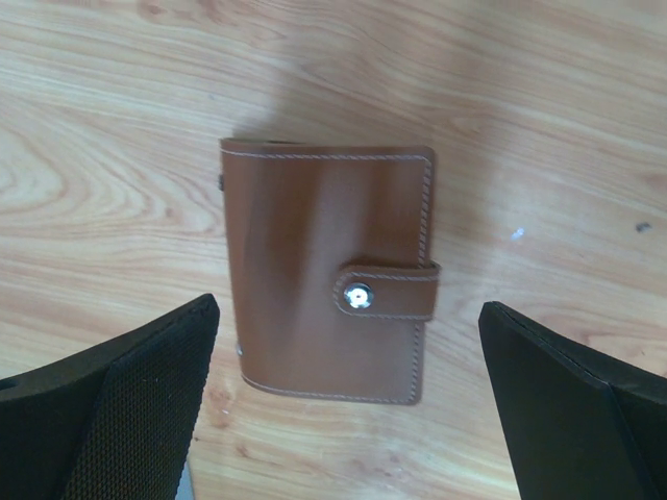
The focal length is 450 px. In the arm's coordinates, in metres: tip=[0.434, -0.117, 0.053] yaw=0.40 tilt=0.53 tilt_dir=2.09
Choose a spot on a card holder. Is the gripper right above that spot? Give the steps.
Card holder: at (335, 273)
Spot straight below the gripper: (351, 295)
Error right in the picture ≈ -0.006 m
Error up in the picture ≈ 0.007 m
Picture right, in the arm's axes = (cos(yaw), sin(yaw)) = (cos(0.40), sin(0.40)) = (0.921, 0.389)
Picture up, in the arm's axes = (-sin(yaw), cos(yaw)) = (-0.389, 0.921)
Move = error right · picture right + error up · picture up = -0.006 · (0.921, 0.389) + 0.007 · (-0.389, 0.921) = (-0.008, 0.004) m
New position = tip + move = (0.434, -0.117) + (-0.008, 0.004) = (0.426, -0.113) m
Distance to move = √((-0.008)² + 0.004²) = 0.009 m
Lined up (within 0.02 m)? 0.009 < 0.02, so yes
